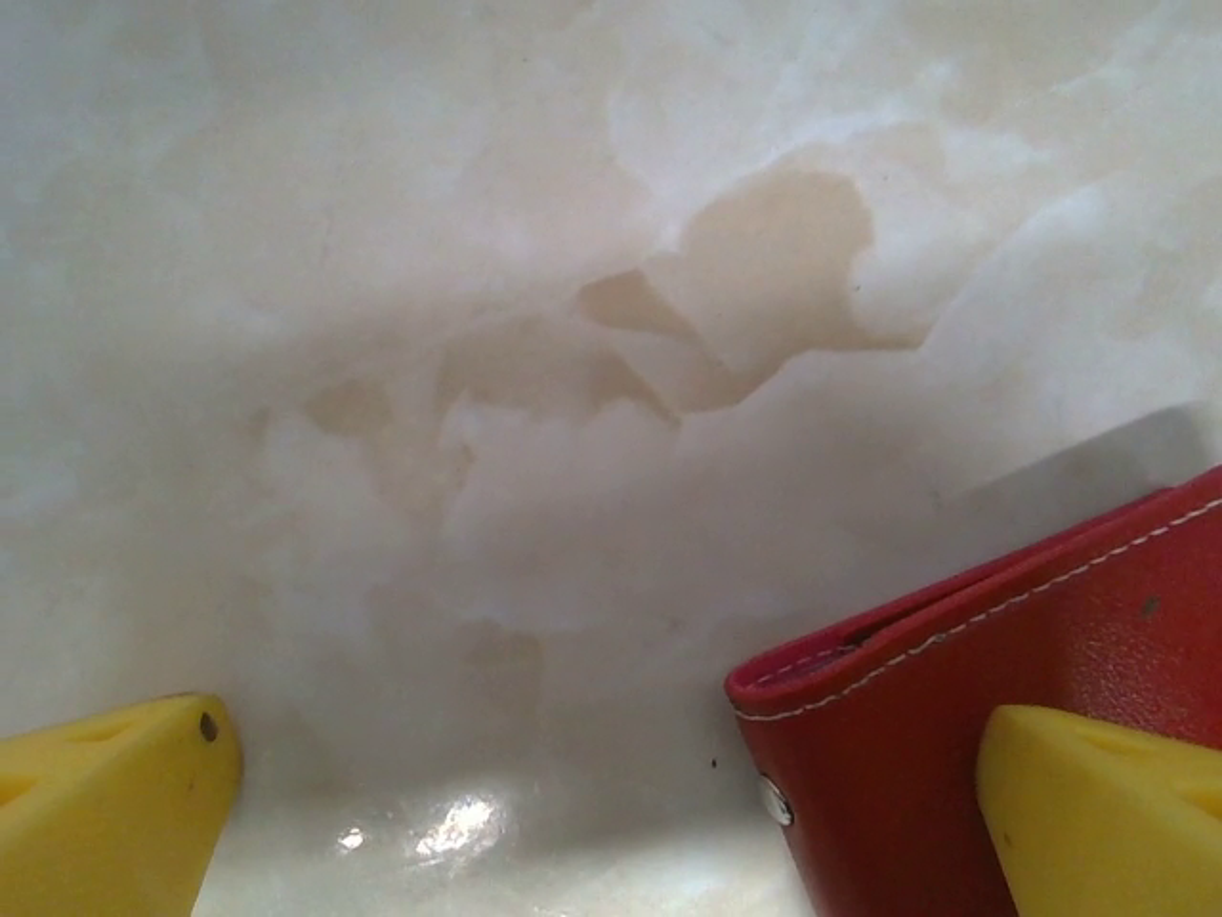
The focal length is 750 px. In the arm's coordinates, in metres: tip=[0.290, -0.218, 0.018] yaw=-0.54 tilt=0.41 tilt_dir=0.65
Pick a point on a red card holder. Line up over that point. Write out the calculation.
Red card holder: pixel (993, 688)
Going straight down, the gripper lands at: (596, 717)
Error right in the image ~ 0.049 m
Error up in the image ~ 0.006 m
Image right, in the arm's axes = (cos(yaw), sin(yaw)) = (cos(-0.54), sin(-0.54)) = (0.858, -0.514)
Image up, in the arm's axes = (-sin(yaw), cos(yaw)) = (0.514, 0.858)
Move = error right * image right + error up * image up = 0.049 * (0.858, -0.514) + 0.006 * (0.514, 0.858) = (0.045, -0.020) m
Goal = tip + move = (0.290, -0.218) + (0.045, -0.020) = (0.335, -0.238) m
Distance to move = sqrt(0.045**2 + (-0.020)**2) = 0.049 m
Lined up before moving (within 0.02 m)? 0.049 >= 0.02, so no
